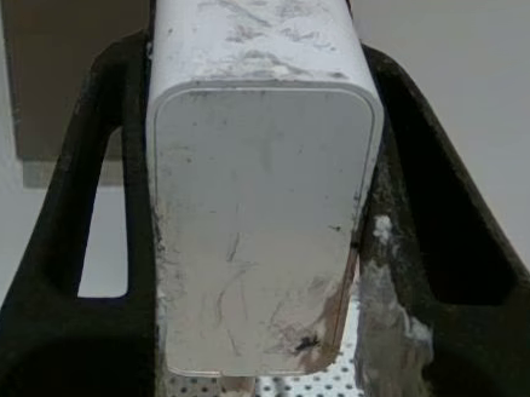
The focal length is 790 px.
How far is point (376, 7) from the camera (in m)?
0.210
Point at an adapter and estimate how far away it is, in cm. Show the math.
Position in the image: (261, 159)
Edges: (147, 154), (379, 154)
Apparent span = 379 - 147 = 232 px
Real span: about 2.9 cm
Distance = focal length * real span / apparent span = 790 * 2.9 / 232 = 9.9 cm
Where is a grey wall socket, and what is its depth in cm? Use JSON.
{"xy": [70, 27], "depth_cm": 20.3}
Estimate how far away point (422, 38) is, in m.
0.215
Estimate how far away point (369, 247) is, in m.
0.102
